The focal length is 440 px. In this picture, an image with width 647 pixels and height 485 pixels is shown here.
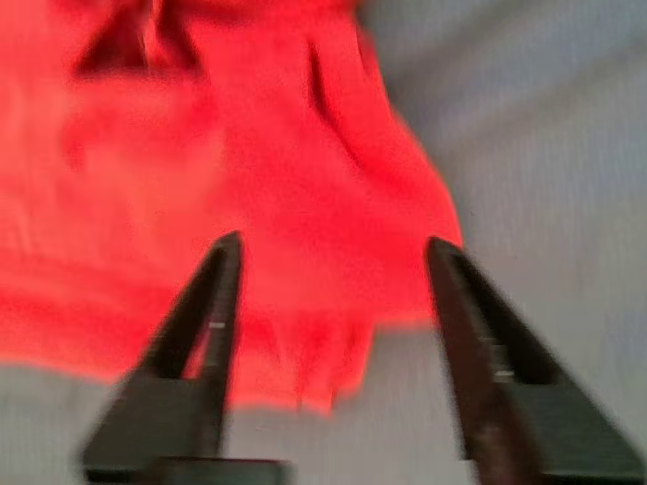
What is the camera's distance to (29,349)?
23.4 centimetres

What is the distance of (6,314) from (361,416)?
205mm

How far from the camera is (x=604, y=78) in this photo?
17.8 centimetres

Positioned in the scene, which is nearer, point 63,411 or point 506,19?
point 506,19

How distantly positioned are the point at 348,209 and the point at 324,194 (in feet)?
0.039

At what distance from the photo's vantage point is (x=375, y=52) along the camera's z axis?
189 mm

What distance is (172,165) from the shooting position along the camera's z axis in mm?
191

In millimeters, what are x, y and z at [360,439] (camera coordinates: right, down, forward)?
(18, 101, 222)

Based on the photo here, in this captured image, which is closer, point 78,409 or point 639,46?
point 639,46

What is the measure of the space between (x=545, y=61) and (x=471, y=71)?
29 mm

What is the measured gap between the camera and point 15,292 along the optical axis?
0.754 ft

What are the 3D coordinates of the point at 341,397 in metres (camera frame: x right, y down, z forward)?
(0.008, 0.079, 0.220)

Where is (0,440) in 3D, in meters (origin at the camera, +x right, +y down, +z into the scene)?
(-0.222, 0.136, 0.281)

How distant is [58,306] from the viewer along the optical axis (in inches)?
9.01

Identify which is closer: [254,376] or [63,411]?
[254,376]

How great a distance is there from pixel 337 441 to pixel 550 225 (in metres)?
0.147

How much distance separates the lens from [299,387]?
0.193 metres

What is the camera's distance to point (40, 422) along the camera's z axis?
0.886ft

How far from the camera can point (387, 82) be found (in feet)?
0.623

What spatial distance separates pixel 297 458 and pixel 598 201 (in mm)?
193

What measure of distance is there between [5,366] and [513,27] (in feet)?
1.116
